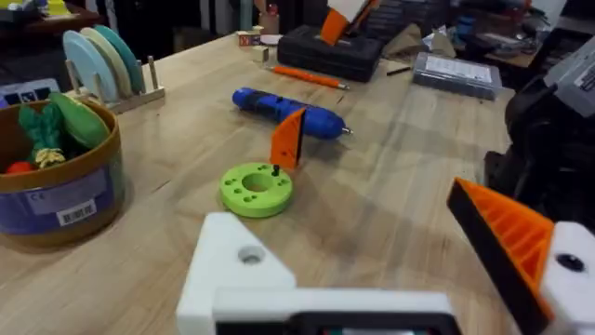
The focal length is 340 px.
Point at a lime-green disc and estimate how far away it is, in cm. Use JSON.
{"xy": [255, 192], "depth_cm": 43.0}
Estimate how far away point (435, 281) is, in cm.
34.9
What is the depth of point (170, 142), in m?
0.504
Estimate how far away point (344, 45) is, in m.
0.808
